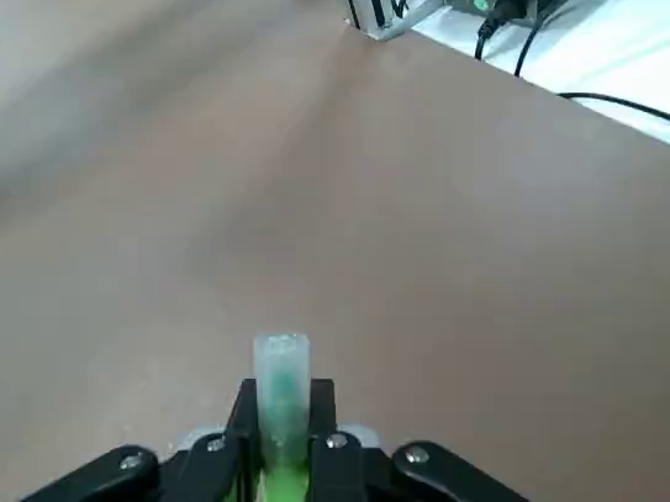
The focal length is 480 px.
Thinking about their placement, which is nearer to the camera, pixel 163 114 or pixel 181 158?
pixel 181 158

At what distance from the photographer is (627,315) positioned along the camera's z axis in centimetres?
27.6

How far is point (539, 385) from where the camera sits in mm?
267

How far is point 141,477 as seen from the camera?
102mm

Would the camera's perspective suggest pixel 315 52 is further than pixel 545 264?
Yes

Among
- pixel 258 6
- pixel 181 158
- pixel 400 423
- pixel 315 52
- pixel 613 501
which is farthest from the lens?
pixel 258 6

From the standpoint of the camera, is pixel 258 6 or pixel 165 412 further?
pixel 258 6

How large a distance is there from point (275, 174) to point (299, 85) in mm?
137

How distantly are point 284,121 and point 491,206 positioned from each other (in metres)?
0.241

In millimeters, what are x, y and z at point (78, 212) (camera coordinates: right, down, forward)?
(-280, -42, 507)

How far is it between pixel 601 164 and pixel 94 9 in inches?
38.62

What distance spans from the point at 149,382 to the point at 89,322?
0.100 m

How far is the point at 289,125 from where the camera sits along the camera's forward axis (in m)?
0.483

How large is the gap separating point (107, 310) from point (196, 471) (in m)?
0.346

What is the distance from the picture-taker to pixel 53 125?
0.660m

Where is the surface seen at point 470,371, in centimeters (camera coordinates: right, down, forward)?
(7.9, 7.0, 28.3)

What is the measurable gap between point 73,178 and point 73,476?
1.770 feet

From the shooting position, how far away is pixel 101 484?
0.316ft

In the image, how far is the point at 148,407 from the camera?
0.333m

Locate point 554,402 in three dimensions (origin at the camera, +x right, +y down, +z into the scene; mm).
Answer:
(117, 81, 260)

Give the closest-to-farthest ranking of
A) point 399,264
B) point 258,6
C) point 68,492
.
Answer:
point 68,492, point 399,264, point 258,6

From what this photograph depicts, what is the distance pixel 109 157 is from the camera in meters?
0.557

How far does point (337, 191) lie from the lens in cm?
40.6
